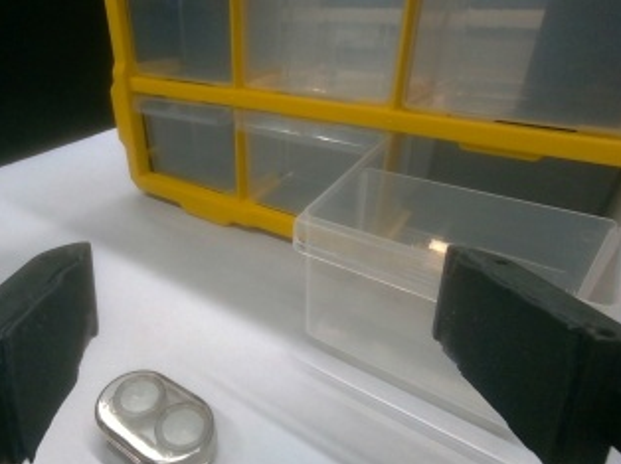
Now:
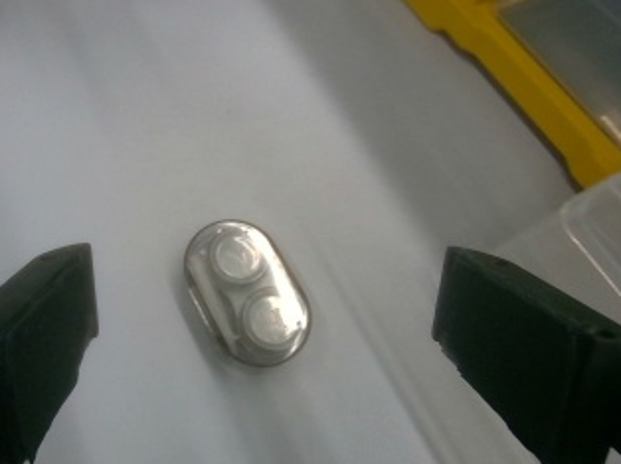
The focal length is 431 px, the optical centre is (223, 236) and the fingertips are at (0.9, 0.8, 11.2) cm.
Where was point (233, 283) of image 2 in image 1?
[141, 416]
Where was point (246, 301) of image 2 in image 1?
[156, 422]
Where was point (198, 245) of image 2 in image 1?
[104, 402]
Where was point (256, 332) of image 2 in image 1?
[171, 441]
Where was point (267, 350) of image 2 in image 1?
[188, 455]
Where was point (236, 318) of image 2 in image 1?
[153, 442]
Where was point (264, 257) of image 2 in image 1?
[159, 387]
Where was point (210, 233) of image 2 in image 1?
[111, 390]
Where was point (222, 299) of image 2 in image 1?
[136, 430]
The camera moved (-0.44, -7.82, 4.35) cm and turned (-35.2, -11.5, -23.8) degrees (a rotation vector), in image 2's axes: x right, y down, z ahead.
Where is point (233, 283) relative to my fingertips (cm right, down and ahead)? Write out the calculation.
Match in image 1: (141, 416)
Lens distortion: small
Without the rotation = (141, 416) rotated by (35.2, 11.5, 23.8) degrees = (223, 118)
Shift in y = 118 − 283 = -165 px
Pixels from centre = 118 − 236 = -118 px
Depth = (focal length × move down − pixels from centre × move ahead) / shift = (431 × (-7.82) − (-118) × 4.35) / (-165) = (-3370.42 − (-513.3)) / (-165) = -2857.12 / (-165) = 17.3 cm
Right of the camera = (x − centre x) × depth / focal length = (233 − 223) × 17.3 / 431 = 0.4 cm
Down from the camera = (y − centre y) × depth / focal length = (283 − 236) × 17.3 / 431 = 1.9 cm
From the fingertips = (right, down, depth) − fingertips = (0.4, 1.9, 17.3) − (0.9, 0.8, 11.2) = (-0.5, 1.1, 6.1) cm
Would the fingertips close on that exact spot? no
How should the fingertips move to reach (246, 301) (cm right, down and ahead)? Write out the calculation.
Match in image 1: (156, 422)
Lens distortion: small
Without the rotation = (156, 422) rotated by (35.2, 11.5, 23.8) degrees = (234, 129)
Shift in y = 129 − 301 = -172 px
Pixels from centre = 129 − 236 = -107 px
Depth = (focal length × move down − pixels from centre × move ahead) / shift = (431 × (-7.82) − (-107) × 4.35) / (-172) = (-3370.42 − (-465.45)) / (-172) = -2904.97 / (-172) = 16.9 cm
Right of the camera = (x − centre x) × depth / focal length = (246 − 223) × 16.9 / 431 = 0.9 cm
Down from the camera = (y − centre y) × depth / focal length = (301 − 236) × 16.9 / 431 = 2.5 cm
From the fingertips = (right, down, depth) − fingertips = (0.9, 2.5, 16.9) − (0.9, 0.8, 11.2) = (0.0, 1.7, 5.7) cm
Would the fingertips close on that exact spot? no
